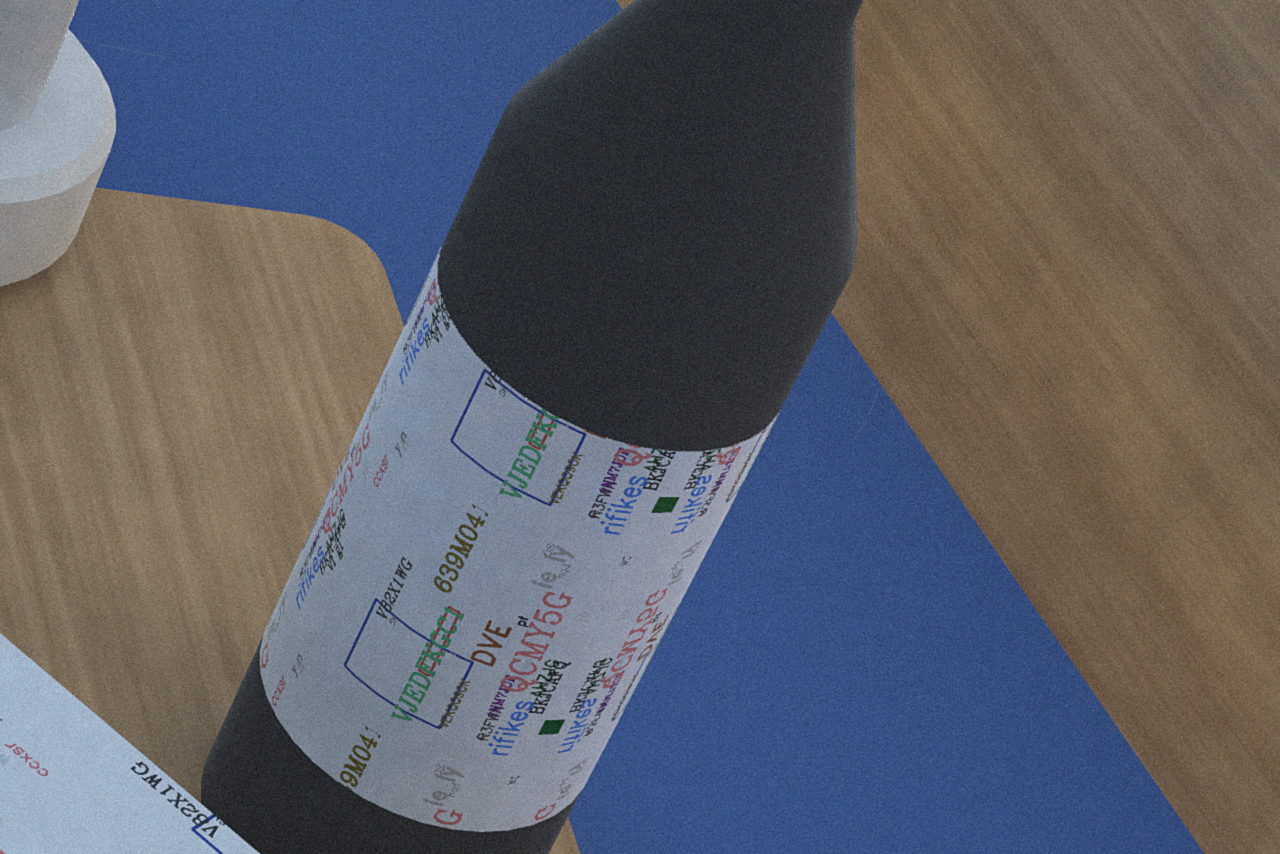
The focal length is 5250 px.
In camera coordinates, the point at (406, 332) has a depth of 106.3 centimeters.
The camera sees the point at (383, 573) at a depth of 106.8 centimeters.
The estimated depth of the point at (444, 339) from the camera is 104.3 centimeters.
The point at (277, 182) lies at roughly 131.9 centimeters from the camera.
